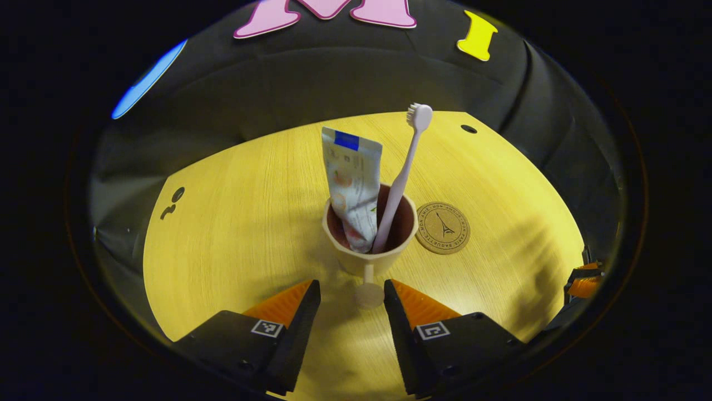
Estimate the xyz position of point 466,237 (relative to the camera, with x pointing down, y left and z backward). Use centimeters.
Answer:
(5.3, -16.5, -22.2)

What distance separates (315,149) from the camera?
1.129 feet

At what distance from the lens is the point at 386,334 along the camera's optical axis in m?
0.154

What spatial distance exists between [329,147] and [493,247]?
0.279 meters

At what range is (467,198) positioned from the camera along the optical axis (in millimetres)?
265

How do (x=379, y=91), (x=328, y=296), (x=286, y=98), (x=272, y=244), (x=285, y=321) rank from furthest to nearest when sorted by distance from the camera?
(x=379, y=91) > (x=286, y=98) > (x=272, y=244) > (x=328, y=296) > (x=285, y=321)

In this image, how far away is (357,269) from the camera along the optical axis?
15.6 cm

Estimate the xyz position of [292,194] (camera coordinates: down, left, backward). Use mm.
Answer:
(-22, 101, -276)

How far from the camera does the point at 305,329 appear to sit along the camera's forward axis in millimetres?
83

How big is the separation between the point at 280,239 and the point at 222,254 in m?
0.108

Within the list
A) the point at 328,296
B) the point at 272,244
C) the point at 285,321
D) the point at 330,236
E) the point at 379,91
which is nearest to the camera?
the point at 285,321

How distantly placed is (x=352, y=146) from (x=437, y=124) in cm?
45.7

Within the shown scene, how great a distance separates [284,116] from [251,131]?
0.091 metres

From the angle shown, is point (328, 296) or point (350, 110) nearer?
point (328, 296)

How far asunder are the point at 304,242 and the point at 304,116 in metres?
0.328

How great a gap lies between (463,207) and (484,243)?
0.252 feet

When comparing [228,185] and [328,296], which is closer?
[328,296]

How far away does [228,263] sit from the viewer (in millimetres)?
203

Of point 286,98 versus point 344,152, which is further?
point 286,98

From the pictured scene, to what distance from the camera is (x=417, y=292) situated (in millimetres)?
117

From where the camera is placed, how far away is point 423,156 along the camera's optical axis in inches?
12.96

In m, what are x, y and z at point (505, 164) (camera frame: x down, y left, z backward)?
(-0.123, -0.395, -0.332)

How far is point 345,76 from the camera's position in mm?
280
